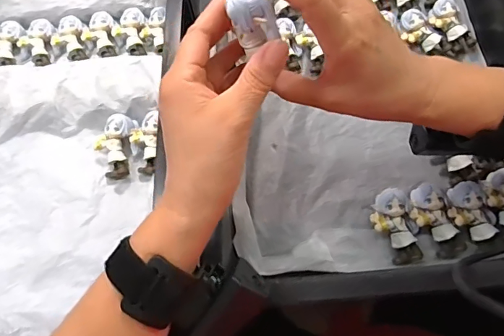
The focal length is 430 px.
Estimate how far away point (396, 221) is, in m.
0.380
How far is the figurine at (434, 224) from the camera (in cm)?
38.4
